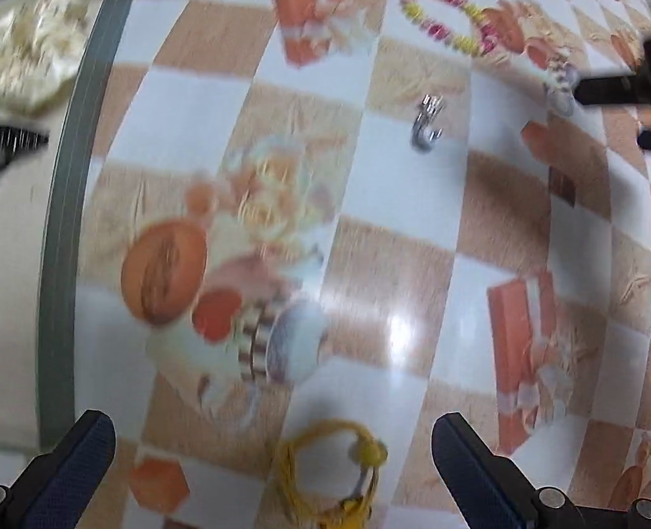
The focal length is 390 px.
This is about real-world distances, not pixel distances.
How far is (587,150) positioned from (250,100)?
0.239 metres

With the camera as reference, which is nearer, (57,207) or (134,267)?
(57,207)

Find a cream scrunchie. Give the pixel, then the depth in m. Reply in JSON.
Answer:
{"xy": [39, 51], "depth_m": 0.153}

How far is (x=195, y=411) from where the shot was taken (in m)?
0.162

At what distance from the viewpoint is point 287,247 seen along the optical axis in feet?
0.602

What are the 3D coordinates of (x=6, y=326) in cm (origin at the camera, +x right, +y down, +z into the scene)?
(-16.4, 2.9, 14.9)

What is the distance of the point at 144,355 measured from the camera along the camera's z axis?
16.3cm

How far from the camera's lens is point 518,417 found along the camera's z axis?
0.186 m

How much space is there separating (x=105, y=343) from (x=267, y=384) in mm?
82

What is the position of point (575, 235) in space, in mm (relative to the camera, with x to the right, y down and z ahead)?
(164, -23, 215)

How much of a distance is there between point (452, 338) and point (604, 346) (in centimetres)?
12.4

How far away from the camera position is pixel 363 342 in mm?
180

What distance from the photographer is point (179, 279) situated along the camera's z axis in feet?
0.567

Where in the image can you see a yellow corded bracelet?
[331,481]

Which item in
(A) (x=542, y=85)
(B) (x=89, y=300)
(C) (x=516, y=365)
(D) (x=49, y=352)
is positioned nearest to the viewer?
(D) (x=49, y=352)

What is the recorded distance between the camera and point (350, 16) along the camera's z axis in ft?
0.723

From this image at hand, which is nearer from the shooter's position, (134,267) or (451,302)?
(134,267)

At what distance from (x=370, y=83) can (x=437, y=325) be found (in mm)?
141

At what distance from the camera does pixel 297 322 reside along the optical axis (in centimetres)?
17.7
